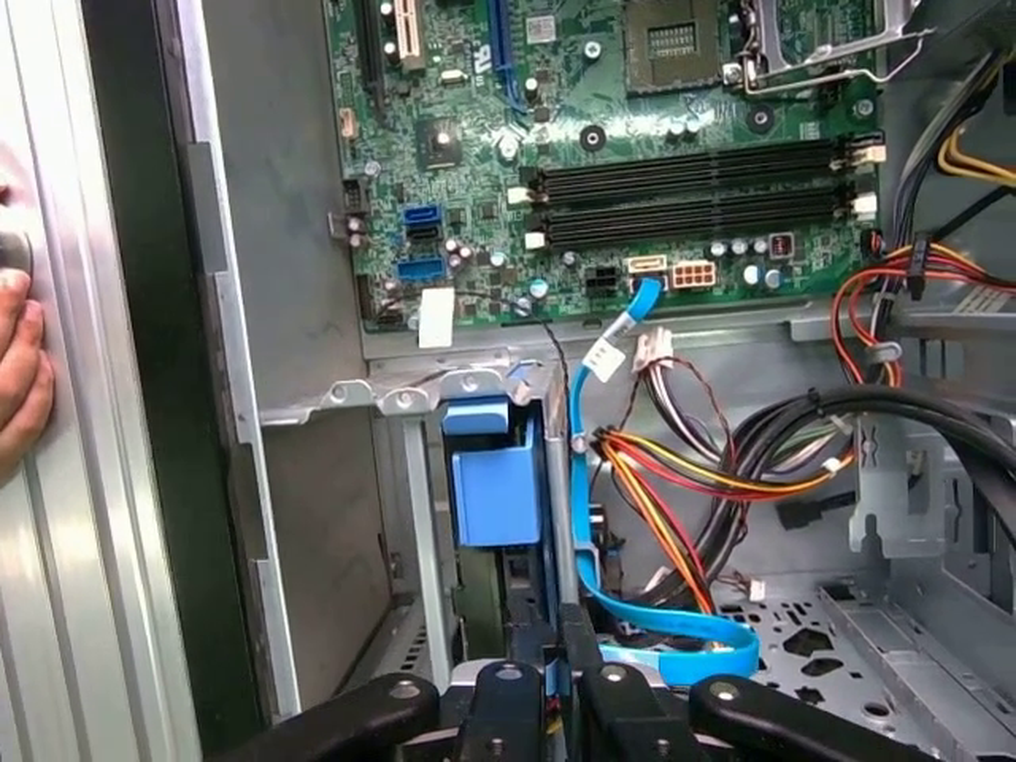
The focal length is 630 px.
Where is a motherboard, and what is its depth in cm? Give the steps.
Pixel: (548, 154)
Opposite edges: (341, 166), (880, 138)
Size in the image = √((880 - 341)² + (166 - 138)²) = 540 px
Physical size ≈ 24.4 cm
Distance = focal length · physical size / size in the image = 630 · 24.4 / 540 = 28.5 cm
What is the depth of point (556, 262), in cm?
29.8
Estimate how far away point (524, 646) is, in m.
0.139
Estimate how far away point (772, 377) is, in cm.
30.7
